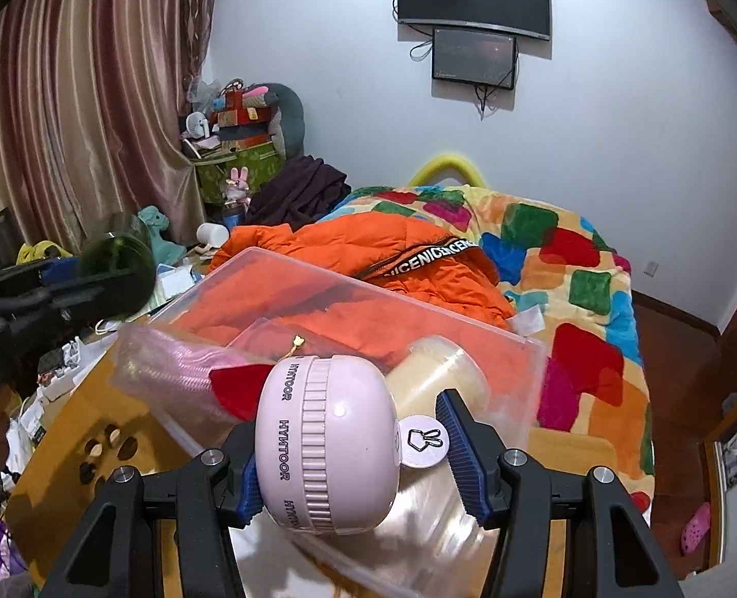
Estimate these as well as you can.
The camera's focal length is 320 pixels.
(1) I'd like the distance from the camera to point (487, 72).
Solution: 1107 mm
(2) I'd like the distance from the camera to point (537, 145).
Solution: 1278 mm
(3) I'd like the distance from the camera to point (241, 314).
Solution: 282 mm
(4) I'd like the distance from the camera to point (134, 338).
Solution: 152 mm
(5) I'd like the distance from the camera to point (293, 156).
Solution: 1631 mm
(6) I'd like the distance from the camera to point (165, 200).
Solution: 1527 mm
